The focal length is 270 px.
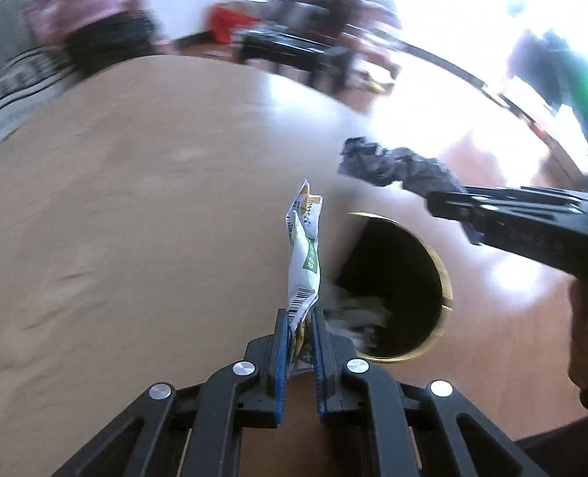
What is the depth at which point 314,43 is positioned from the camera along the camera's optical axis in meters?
0.995

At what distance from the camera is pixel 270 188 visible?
194 mm

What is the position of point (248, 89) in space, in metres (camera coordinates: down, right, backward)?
(-0.179, -0.054, -0.285)

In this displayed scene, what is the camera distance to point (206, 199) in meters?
0.183

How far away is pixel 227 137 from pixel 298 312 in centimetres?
17.6

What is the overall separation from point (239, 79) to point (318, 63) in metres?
0.784

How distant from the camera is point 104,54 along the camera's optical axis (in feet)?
1.744

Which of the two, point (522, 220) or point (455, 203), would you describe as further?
point (455, 203)

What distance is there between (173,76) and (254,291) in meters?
0.333

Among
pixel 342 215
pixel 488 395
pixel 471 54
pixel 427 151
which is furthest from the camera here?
pixel 471 54

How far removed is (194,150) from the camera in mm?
212

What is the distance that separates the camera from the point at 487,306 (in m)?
0.672

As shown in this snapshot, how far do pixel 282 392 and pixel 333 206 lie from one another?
143 millimetres

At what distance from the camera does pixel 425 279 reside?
1.431ft

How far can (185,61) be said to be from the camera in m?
0.340

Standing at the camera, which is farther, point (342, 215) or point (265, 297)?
point (342, 215)

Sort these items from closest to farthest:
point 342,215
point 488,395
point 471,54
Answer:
point 342,215
point 488,395
point 471,54

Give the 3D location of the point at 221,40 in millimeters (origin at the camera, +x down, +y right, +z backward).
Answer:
(-1560, -570, -1644)

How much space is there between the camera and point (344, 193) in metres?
0.201

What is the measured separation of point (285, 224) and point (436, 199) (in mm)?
103

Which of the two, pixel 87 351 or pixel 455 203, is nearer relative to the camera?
pixel 87 351

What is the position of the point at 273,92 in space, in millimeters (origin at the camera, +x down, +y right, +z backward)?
(-173, -25, -286)

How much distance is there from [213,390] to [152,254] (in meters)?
0.115
